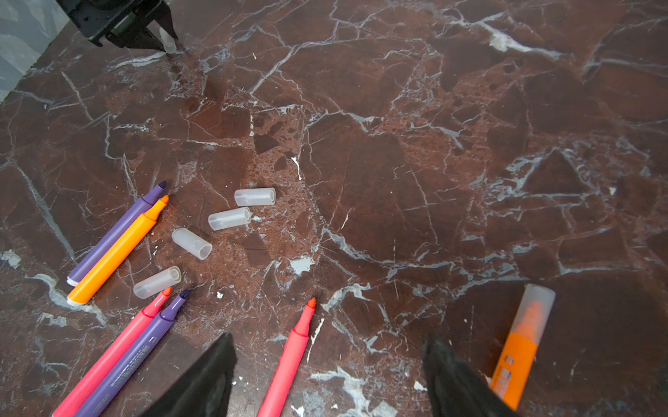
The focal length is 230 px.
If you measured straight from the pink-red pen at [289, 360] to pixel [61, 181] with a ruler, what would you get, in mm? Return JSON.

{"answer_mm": 350}

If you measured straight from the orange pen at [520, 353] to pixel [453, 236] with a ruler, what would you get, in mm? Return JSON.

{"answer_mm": 81}

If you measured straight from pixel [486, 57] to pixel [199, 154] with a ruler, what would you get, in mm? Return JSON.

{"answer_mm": 321}

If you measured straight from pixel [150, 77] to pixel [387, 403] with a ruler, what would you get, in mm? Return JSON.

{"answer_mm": 444}

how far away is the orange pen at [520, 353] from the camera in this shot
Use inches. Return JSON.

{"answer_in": 5.9}

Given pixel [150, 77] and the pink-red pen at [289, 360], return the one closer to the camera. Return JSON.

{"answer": "pink-red pen at [289, 360]"}

